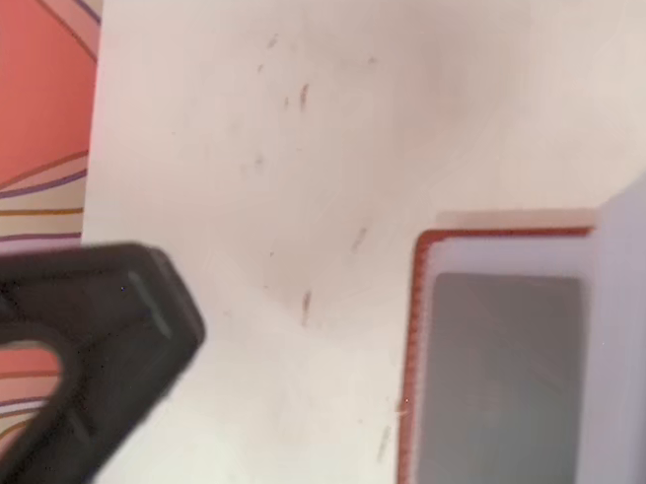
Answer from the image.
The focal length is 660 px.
The spot at (311, 456) and the spot at (374, 399): which of them is farther from the lens?
=> the spot at (311, 456)
distance camera the spot at (574, 100)
A rough figure will do.
=> 5 inches
Distance from camera: which is greater, the spot at (216, 55) or the spot at (11, 286)?
=> the spot at (216, 55)
how far away is the spot at (342, 228) from the camera in this shot
A rough figure will do.
=> 8 inches
Is the spot at (559, 404) more than 6.3 inches from where the picture was taken?
=> nope
Can you estimate how far the spot at (311, 456) is from the spot at (11, 286)? A rough figure will do.
=> 5 inches
